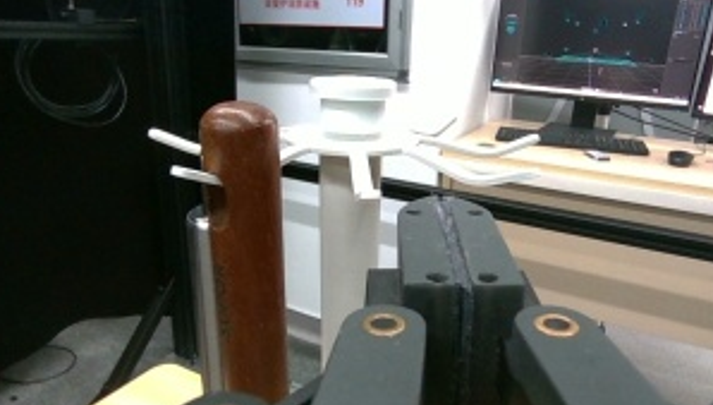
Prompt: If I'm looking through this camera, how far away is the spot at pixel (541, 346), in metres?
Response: 0.065 metres.

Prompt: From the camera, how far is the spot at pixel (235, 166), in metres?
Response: 0.165 metres.

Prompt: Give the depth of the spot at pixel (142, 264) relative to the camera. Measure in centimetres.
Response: 175.7 centimetres.

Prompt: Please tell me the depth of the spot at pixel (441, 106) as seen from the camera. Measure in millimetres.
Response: 1424 millimetres.

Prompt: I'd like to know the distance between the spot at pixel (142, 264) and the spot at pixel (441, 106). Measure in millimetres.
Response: 1096 millimetres.

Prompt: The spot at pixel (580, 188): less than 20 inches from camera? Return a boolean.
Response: False

